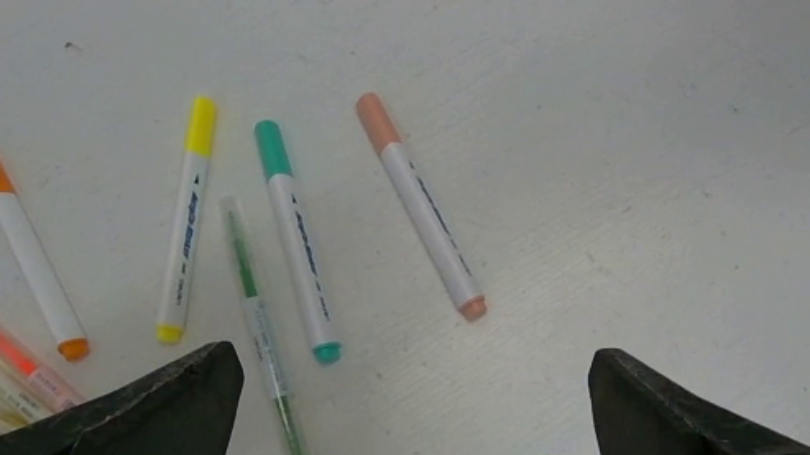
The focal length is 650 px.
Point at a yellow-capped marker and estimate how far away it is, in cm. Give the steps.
Location: (204, 114)
Edges: (168, 343), (206, 99)
Size in pixels = sqrt((206 - 168)**2 + (343 - 99)**2) = 247 px
Actual size ~ 12.3 cm
Depth = focal length * actual size / size in pixels = 650 * 12.3 / 247 = 32.4 cm
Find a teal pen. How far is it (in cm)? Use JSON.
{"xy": [255, 311], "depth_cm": 29.9}
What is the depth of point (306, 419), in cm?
29.4
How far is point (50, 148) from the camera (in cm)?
32.7
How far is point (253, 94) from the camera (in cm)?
33.0
